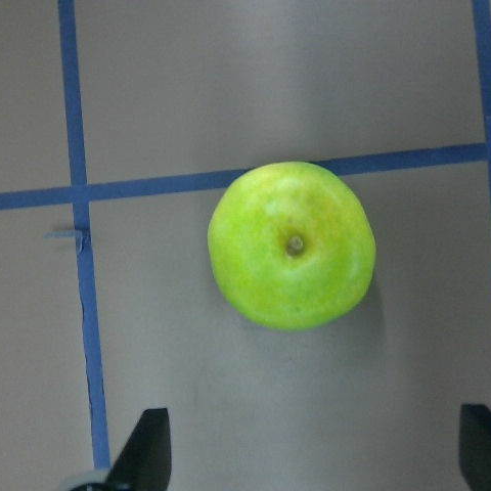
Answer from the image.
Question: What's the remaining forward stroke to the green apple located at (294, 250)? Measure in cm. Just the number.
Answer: 5.7

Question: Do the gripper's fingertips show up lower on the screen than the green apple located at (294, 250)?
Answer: Yes

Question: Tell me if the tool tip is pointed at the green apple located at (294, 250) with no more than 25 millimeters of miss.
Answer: No

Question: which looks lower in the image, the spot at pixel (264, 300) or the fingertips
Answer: The fingertips

